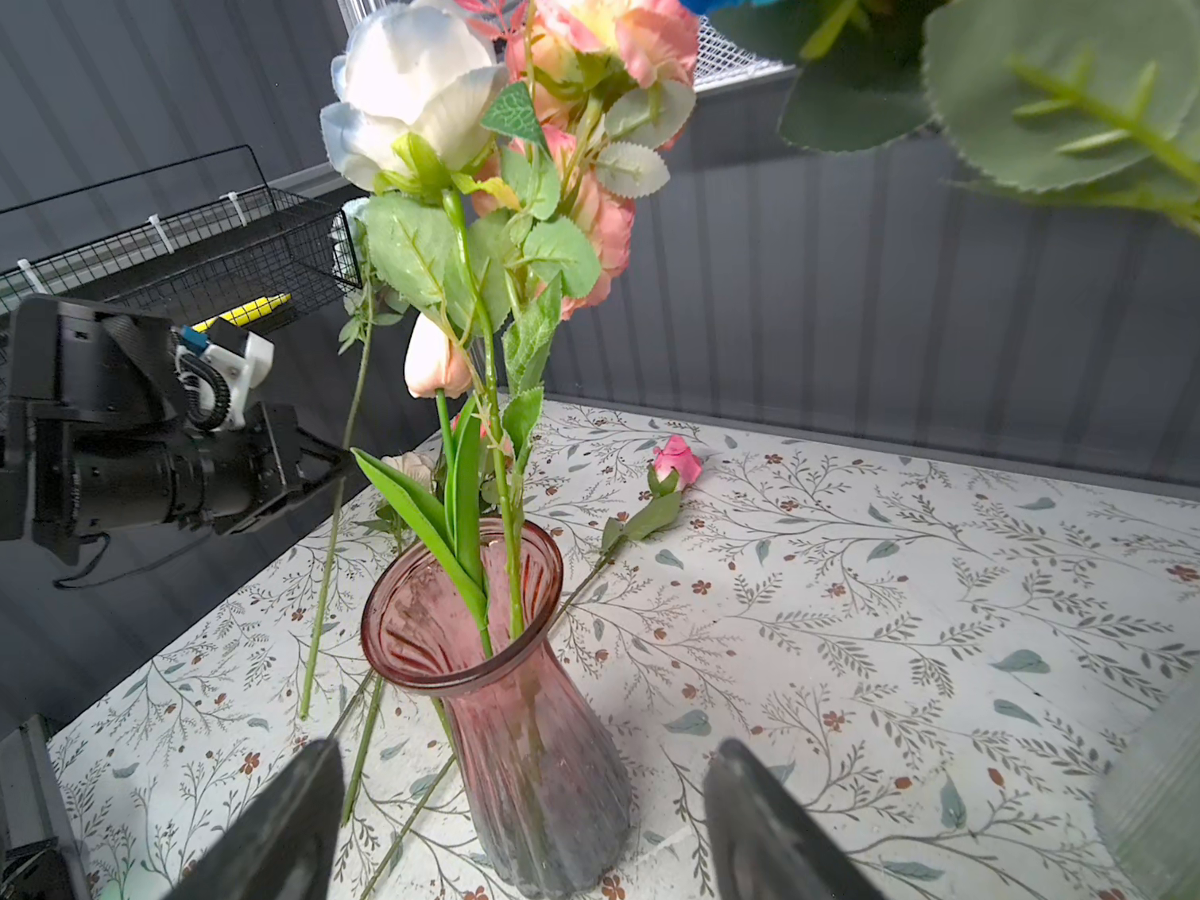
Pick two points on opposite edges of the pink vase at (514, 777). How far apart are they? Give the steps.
Actual size ≈ 18.2 cm
Edges: (460, 597), (552, 899)
Apparent size = √((552 − 460)² + (899 − 597)²) = 316 px
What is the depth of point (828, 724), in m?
0.366
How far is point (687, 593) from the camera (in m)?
0.485
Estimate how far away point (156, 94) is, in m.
0.577
